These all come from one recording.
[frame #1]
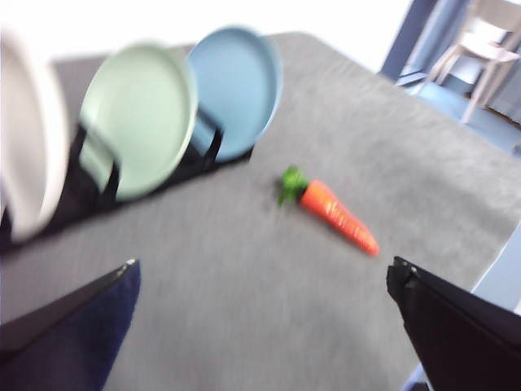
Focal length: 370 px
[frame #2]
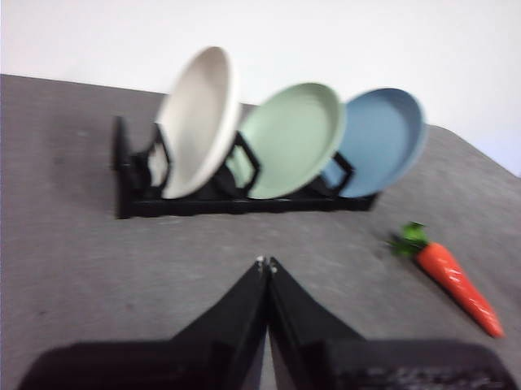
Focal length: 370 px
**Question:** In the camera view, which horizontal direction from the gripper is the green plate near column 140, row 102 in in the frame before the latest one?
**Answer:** Left

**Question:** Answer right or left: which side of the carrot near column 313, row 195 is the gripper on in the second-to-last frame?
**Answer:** Left

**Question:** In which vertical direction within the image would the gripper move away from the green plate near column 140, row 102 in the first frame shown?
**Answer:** Down

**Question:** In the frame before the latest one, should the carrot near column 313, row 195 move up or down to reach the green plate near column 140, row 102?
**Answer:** Up

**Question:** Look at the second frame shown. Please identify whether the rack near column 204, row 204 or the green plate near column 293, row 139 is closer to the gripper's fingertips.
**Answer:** The rack

